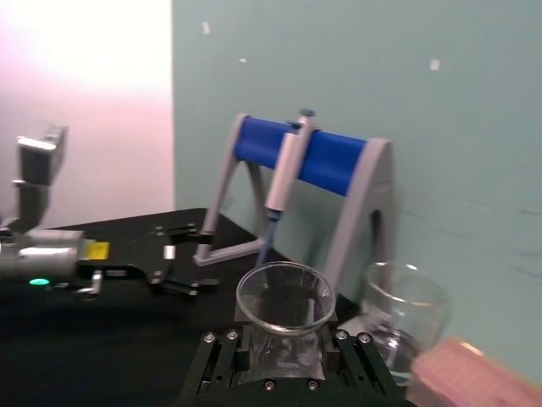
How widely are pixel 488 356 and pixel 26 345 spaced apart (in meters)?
0.53

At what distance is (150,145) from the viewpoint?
1036 mm

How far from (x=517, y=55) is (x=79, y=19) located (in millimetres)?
949

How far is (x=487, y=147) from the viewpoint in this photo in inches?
14.07

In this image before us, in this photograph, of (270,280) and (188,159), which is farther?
(188,159)

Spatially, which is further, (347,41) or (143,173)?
(143,173)

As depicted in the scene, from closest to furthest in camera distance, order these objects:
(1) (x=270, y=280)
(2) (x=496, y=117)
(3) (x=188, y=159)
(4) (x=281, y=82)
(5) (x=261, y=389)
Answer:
(5) (x=261, y=389), (1) (x=270, y=280), (2) (x=496, y=117), (4) (x=281, y=82), (3) (x=188, y=159)

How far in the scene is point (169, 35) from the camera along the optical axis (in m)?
0.96

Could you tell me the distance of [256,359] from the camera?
0.496ft

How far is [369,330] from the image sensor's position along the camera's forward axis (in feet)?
1.26

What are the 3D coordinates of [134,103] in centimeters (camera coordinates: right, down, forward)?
(-39.5, -29.3, 97.3)

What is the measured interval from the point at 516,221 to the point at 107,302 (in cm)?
52.7

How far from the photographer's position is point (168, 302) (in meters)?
0.50

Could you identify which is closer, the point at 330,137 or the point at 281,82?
the point at 330,137

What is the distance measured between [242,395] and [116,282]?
1.608ft

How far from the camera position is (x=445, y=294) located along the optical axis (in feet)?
1.21

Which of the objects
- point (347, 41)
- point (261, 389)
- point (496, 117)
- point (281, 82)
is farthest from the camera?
point (281, 82)

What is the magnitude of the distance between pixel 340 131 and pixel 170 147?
700mm

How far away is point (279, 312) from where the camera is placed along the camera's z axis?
0.593ft

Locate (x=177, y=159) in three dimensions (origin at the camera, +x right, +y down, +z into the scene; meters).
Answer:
(-0.297, -0.143, 1.083)

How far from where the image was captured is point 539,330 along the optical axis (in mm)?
341

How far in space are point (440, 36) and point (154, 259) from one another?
1.359ft

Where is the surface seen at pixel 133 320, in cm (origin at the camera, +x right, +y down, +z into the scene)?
(-18.4, 15.9, 44.9)
